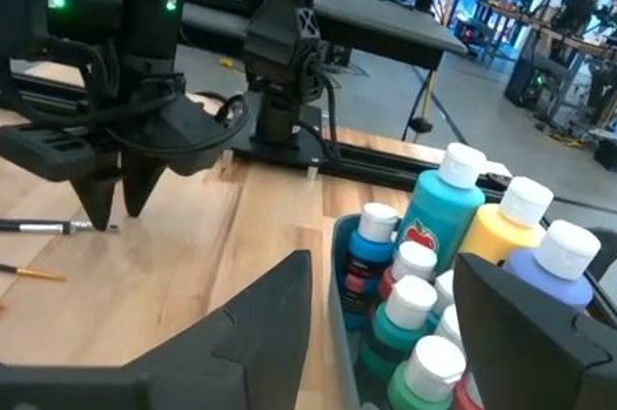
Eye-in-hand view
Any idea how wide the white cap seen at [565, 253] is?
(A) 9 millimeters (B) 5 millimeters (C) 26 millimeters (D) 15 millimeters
C
